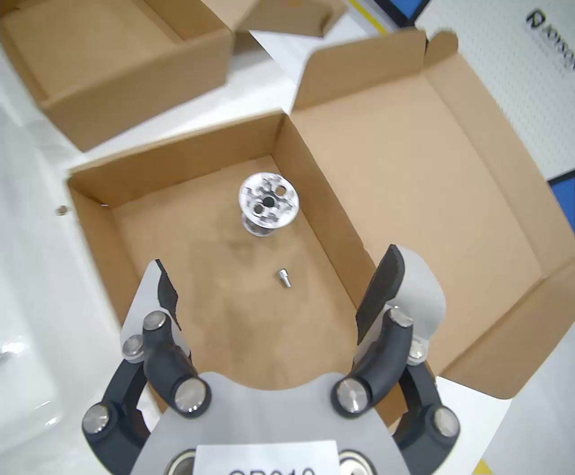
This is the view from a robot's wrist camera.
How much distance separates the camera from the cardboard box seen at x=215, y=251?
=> The cardboard box seen at x=215, y=251 lies at roughly 0.245 m from the camera.
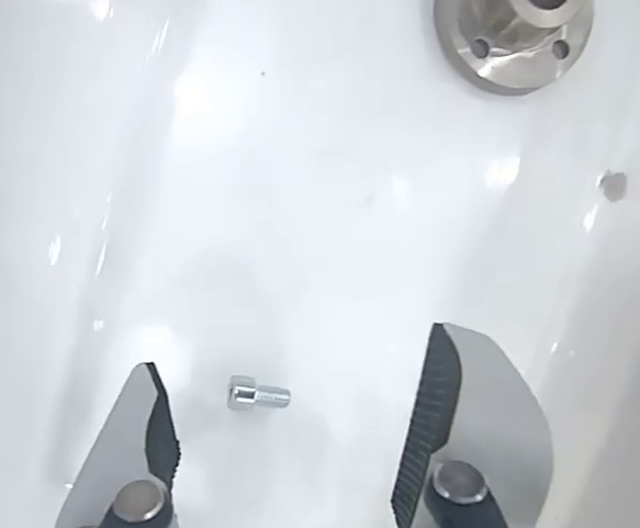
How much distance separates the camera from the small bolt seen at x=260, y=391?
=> The small bolt seen at x=260, y=391 lies at roughly 0.194 m from the camera.
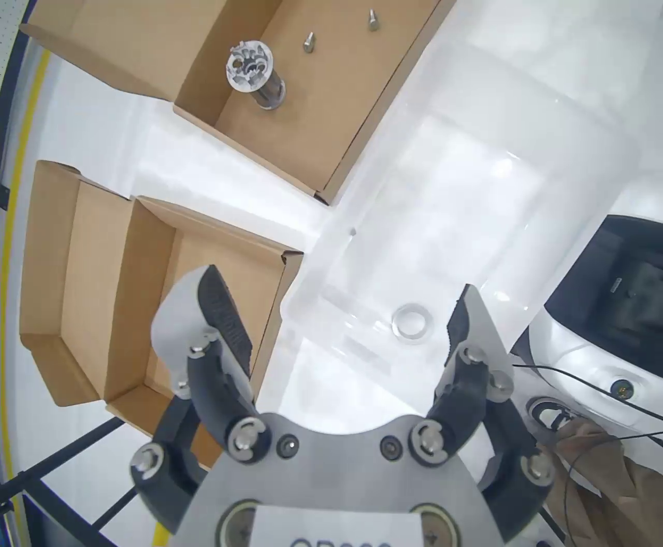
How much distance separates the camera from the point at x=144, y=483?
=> The point at x=144, y=483 lies at roughly 0.061 m from the camera.
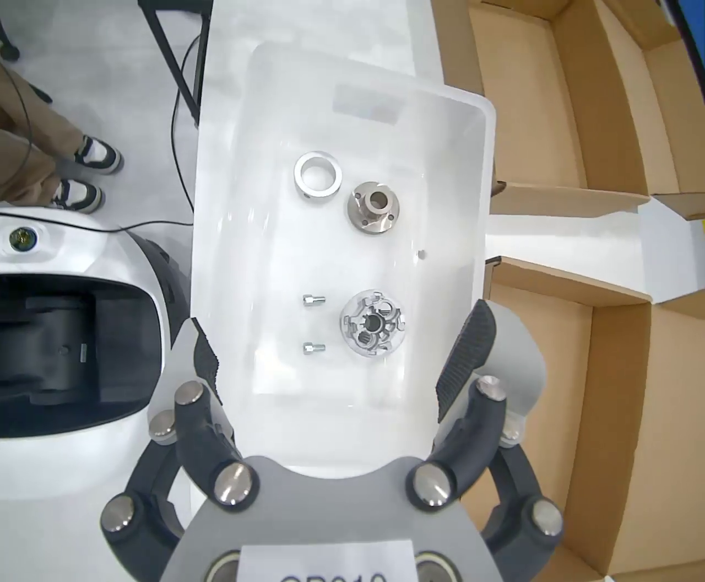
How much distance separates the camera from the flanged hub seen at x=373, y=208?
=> The flanged hub seen at x=373, y=208 lies at roughly 0.272 m from the camera.
